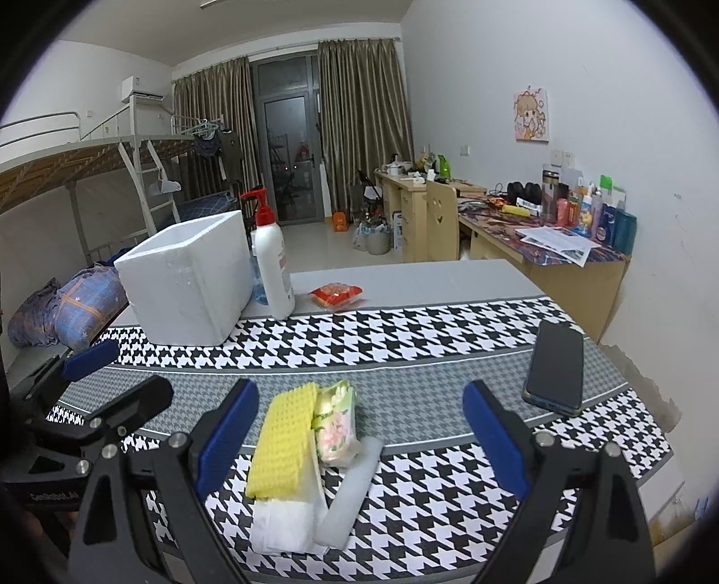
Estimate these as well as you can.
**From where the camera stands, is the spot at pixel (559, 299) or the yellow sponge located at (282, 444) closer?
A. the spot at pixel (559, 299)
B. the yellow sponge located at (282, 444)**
B

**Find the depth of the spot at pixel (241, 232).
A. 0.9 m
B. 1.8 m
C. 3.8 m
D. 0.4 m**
D

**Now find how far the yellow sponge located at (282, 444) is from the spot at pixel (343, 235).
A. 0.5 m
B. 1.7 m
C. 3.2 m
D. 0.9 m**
C

